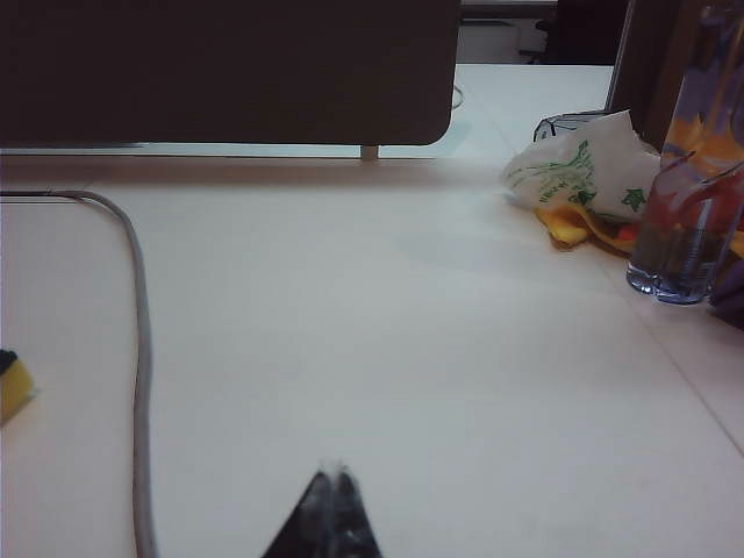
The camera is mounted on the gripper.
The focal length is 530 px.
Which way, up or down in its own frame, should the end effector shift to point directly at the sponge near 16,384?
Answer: down
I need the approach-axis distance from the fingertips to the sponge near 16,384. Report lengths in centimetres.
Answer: 15.6
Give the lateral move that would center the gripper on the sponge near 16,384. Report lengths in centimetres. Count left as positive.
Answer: 19.7
